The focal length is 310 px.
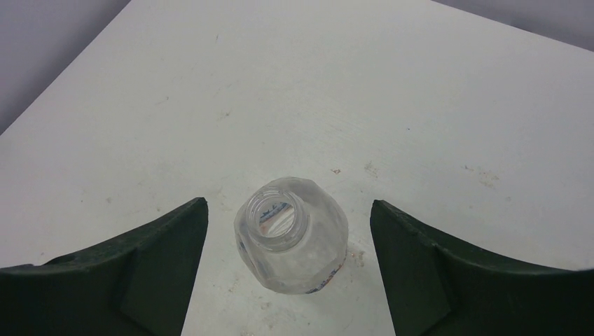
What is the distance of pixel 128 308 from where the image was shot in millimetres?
78

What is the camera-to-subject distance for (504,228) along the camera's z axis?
0.30 m

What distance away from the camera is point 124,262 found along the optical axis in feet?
0.25

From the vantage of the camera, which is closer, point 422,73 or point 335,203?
point 335,203

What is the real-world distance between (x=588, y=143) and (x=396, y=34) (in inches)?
9.63

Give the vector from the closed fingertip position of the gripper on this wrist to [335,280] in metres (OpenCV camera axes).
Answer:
(0.044, 0.094, 0.153)

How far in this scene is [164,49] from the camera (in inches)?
17.73

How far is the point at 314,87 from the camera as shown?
38.7 cm

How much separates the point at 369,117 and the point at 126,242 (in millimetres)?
315

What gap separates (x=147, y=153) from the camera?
39.0 centimetres

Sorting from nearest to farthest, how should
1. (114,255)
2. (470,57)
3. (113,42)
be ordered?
1. (114,255)
2. (470,57)
3. (113,42)

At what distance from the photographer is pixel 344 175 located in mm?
340

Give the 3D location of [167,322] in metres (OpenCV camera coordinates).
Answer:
(-0.043, 0.053, 0.102)

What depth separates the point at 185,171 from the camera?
0.37 m

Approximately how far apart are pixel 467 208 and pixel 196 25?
44.0 centimetres

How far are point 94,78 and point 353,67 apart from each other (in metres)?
0.38

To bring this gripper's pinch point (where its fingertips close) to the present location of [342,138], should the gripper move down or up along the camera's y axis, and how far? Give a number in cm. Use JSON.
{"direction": "up", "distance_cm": 5.3}

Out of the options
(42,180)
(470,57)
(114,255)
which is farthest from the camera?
(42,180)

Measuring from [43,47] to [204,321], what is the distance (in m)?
0.46

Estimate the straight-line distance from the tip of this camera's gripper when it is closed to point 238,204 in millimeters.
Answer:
208

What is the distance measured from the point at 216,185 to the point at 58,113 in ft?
0.92

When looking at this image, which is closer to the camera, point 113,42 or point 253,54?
point 253,54

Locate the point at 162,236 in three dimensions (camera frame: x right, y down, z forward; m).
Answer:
(-0.043, 0.022, 0.098)

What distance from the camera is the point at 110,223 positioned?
362 millimetres

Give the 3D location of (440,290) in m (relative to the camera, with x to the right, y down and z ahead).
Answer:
(0.039, 0.033, 0.080)

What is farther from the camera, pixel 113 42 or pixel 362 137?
pixel 113 42

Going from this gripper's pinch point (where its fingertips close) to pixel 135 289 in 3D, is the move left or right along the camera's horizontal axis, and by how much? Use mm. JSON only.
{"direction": "left", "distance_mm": 40}
